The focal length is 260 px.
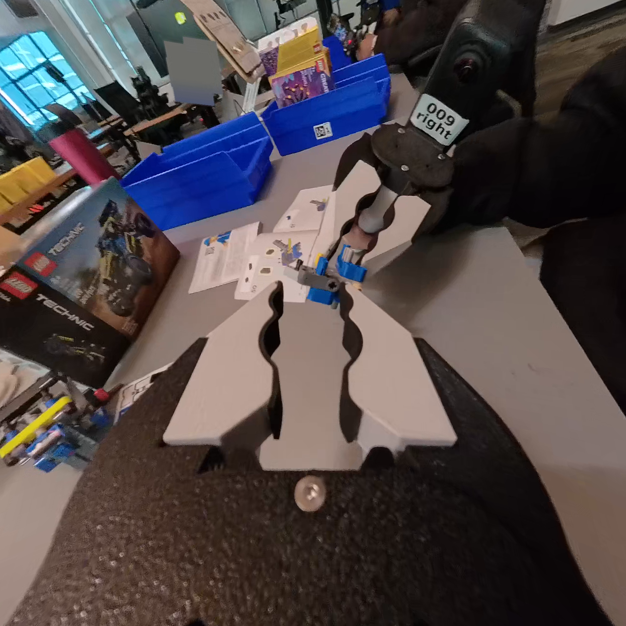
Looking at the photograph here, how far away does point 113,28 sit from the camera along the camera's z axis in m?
4.47

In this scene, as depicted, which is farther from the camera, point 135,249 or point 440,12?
point 440,12

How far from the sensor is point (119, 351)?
0.33 metres

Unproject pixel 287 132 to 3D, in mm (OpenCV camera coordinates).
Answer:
(-64, -453, 659)

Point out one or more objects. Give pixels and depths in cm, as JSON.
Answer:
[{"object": "grey table", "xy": [474, 338], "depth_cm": 21.0}]

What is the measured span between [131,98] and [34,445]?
4.13 m

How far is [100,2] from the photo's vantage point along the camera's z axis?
4338 millimetres

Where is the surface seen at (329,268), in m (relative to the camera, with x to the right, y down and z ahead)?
(0.010, -0.027, 0.159)

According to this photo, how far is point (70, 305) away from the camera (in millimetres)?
287

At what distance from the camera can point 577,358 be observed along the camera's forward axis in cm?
17.9

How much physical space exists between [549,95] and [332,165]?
8.302 feet

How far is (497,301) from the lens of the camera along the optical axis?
0.22 m

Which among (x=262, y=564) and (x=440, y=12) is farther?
(x=440, y=12)

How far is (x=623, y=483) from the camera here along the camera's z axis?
0.14m

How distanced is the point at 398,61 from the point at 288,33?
476 mm

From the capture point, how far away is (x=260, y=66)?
100.8cm

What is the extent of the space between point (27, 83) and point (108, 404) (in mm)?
7272

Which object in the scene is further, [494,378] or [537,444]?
[494,378]
